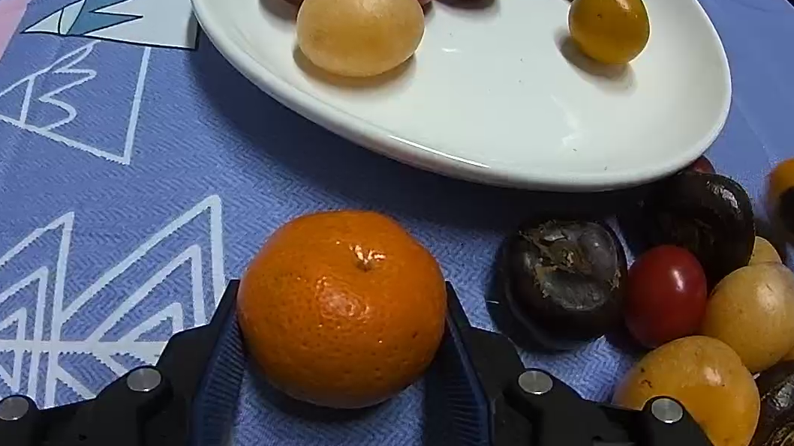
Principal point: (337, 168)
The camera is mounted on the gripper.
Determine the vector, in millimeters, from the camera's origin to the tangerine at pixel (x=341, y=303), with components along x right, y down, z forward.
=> [0, 24, 87]
